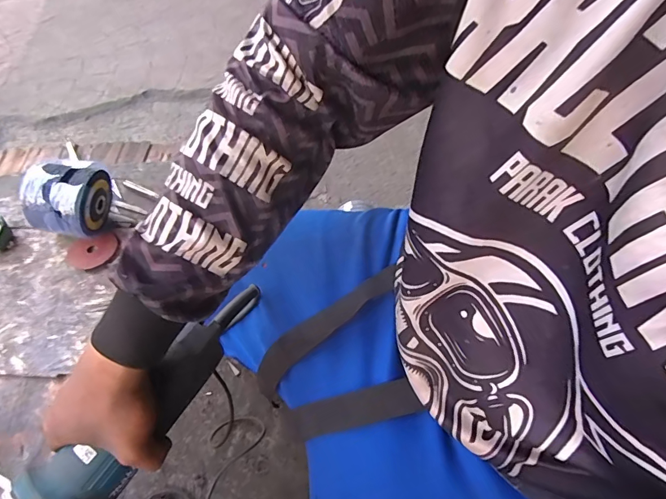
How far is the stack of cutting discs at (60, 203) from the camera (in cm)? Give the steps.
Endpoints: (19, 198), (113, 198)
Physical size: about 13.5 cm
Size in pixels = 113 - 19 = 94 px
Focal length: about 410 px
Distance = focal length * physical size / size in pixels = 410 * 13.5 / 94 = 58.9 cm
